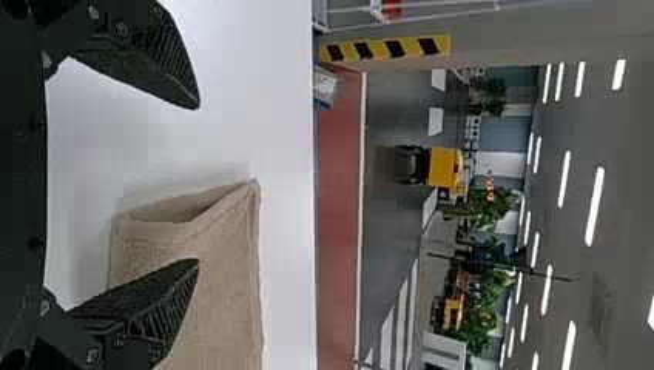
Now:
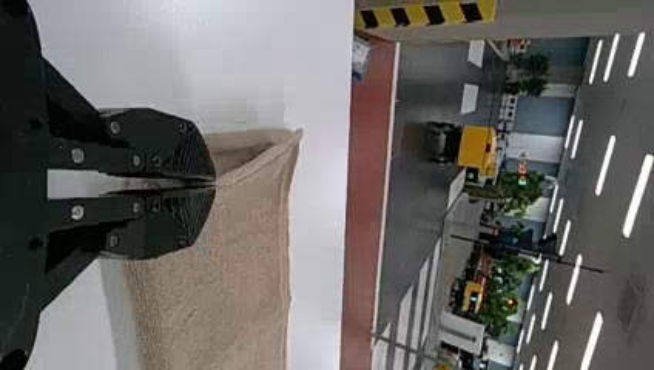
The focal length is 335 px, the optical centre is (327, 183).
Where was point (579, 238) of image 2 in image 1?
[547, 249]
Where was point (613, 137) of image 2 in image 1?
[568, 153]
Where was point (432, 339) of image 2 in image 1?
[416, 362]
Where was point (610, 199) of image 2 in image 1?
[571, 210]
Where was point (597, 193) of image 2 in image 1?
[560, 205]
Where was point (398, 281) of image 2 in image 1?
[378, 305]
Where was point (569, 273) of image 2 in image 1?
[542, 284]
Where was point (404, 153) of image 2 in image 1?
[376, 177]
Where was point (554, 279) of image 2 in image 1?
[528, 291]
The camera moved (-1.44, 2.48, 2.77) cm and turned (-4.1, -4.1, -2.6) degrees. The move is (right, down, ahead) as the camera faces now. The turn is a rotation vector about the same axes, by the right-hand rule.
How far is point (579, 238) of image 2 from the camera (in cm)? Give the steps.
Match in image 1: (547, 249)
Lens distortion: small
With the camera's turn undone = (547, 249) rotated by (4.1, 4.1, 2.6) degrees = (577, 238)
Parallax in x = 577 - 579 = -2 px, too small to triangulate
Estimated depth ≈ 770.7 cm
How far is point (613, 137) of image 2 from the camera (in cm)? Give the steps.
Match in image 1: (568, 153)
Lens distortion: small
With the camera's turn undone = (568, 153) rotated by (4.1, 4.1, 2.6) degrees = (610, 139)
Parallax in x = 610 - 613 = -3 px, too small to triangulate
Estimated depth ≈ 666.6 cm
